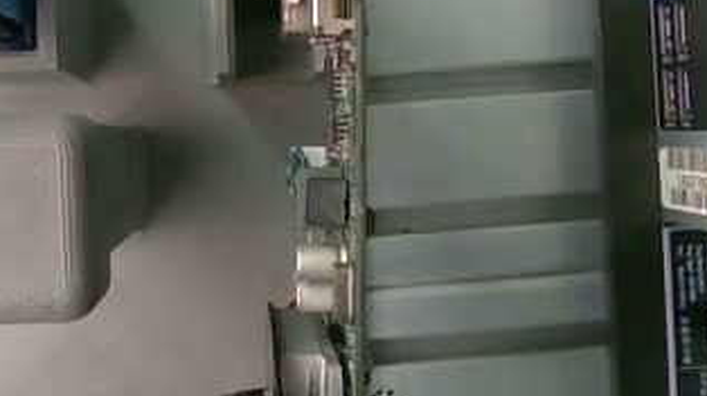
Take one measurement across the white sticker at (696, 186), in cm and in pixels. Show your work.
True size ≈ 1.7 cm
Edges: (696, 149), (696, 214)
Size in pixels = 214 − 149 = 65 px
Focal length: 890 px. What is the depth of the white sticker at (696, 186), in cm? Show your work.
Depth = focal length × true size / size in pixels = 890 × 1.7 / 65 = 23.3 cm
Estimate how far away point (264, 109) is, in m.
0.26
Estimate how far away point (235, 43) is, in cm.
23.1
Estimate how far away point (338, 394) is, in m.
0.14
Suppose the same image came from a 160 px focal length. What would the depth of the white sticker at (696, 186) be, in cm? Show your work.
Depth = focal length × true size / size in pixels = 160 × 1.7 / 65 = 4.2 cm
